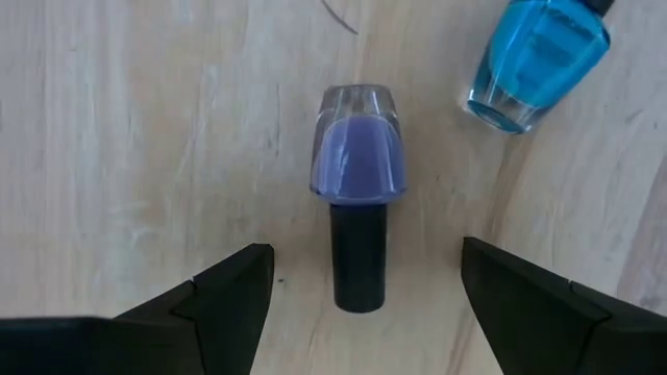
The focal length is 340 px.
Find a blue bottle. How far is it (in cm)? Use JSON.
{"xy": [537, 52], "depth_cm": 7.7}
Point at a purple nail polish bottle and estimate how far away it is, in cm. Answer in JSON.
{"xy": [356, 198], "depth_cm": 8.2}
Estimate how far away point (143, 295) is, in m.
0.107
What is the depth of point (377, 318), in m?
0.107
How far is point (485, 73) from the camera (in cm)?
8.3
